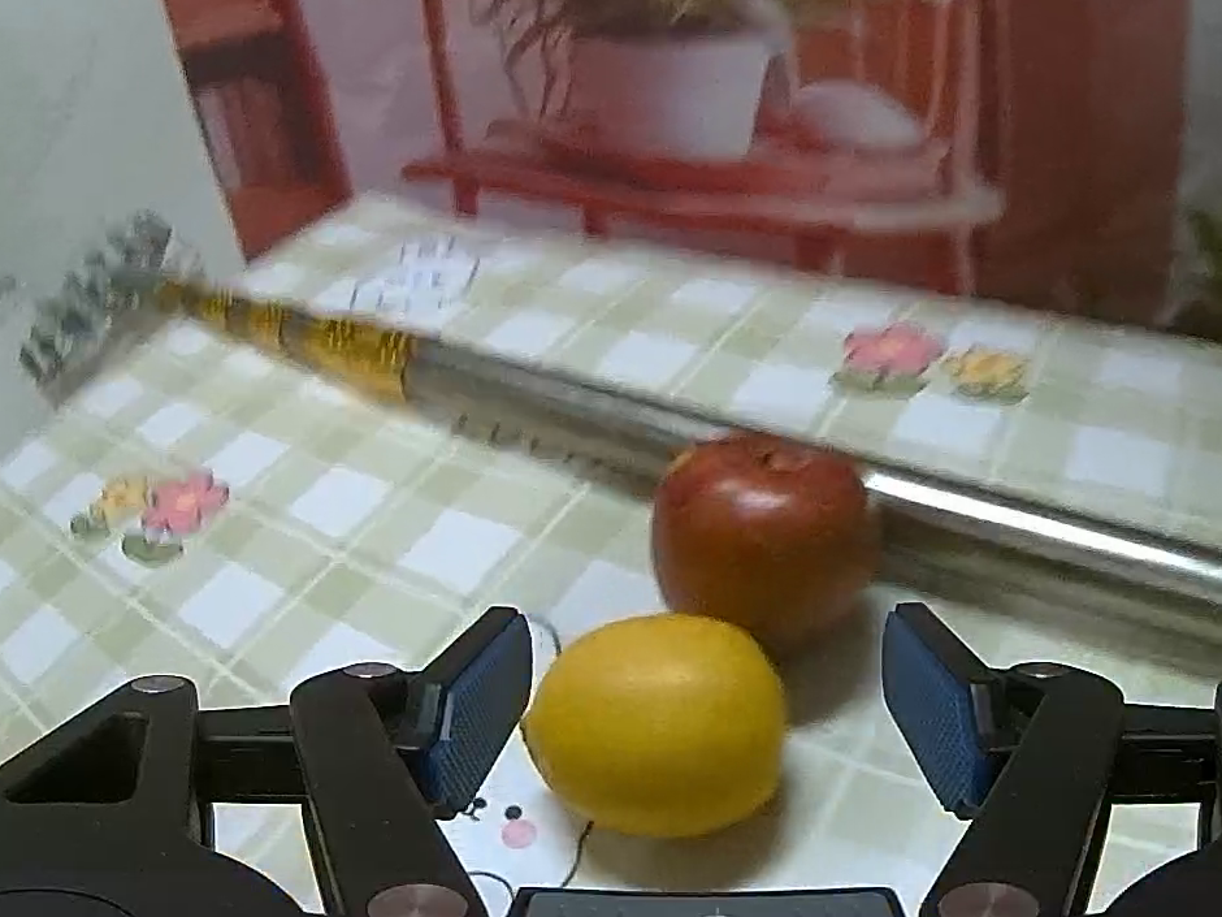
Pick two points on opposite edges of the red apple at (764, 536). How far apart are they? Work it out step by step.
Real size ≈ 6.2 cm
Opposite edges: (655, 490), (868, 580)
Size in pixels = sqrt((868 - 655)^2 + (580 - 490)^2) = 231 px
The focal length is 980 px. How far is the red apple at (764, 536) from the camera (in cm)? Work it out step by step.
Distance from the camera = focal length * real size / size in pixels = 980 * 6.2 / 231 = 26.3 cm
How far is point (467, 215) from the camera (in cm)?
77.0
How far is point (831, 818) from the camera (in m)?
0.229
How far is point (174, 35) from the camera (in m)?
0.773
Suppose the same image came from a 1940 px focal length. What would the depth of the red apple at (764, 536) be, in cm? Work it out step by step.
Distance from the camera = focal length * real size / size in pixels = 1940 * 6.2 / 231 = 52.1 cm
